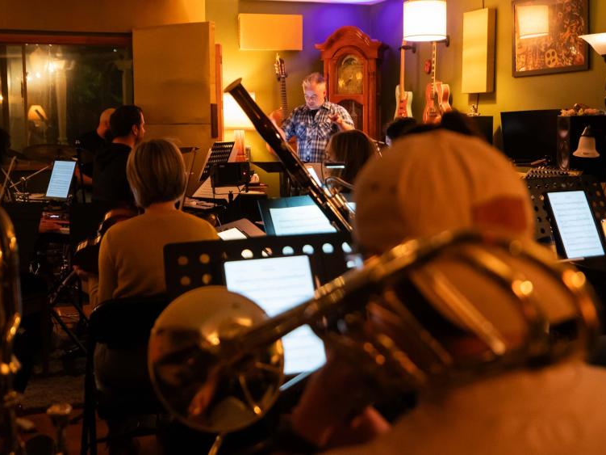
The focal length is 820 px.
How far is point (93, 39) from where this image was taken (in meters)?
7.77

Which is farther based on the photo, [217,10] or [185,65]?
[217,10]

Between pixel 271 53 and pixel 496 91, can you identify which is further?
pixel 271 53

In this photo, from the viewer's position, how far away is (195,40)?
7421 millimetres

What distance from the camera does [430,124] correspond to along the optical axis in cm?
241

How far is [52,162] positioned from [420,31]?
10.7ft

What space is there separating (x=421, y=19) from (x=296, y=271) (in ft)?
18.4

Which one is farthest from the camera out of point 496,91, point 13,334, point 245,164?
point 496,91

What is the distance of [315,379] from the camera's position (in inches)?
32.3

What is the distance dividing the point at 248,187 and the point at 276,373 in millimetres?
6360

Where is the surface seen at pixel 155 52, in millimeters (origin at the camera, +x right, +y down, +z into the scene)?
(-1369, -1623, 7541)

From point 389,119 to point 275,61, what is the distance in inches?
55.3

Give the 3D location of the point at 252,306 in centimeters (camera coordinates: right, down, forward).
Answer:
(-7, 11, 110)

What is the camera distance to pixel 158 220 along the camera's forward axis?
260 centimetres

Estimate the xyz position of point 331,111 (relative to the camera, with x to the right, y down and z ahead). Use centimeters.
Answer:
(27, -111, 788)

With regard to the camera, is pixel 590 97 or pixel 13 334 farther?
pixel 590 97

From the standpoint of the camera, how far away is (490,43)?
7.13 meters

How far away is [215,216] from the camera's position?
17.0ft

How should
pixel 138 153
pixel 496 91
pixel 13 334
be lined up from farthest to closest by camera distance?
pixel 496 91, pixel 138 153, pixel 13 334

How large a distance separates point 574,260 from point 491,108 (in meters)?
4.54

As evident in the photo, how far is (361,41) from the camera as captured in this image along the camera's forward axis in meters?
8.56

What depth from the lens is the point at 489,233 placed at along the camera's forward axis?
0.60 meters

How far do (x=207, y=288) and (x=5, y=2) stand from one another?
7.18 metres
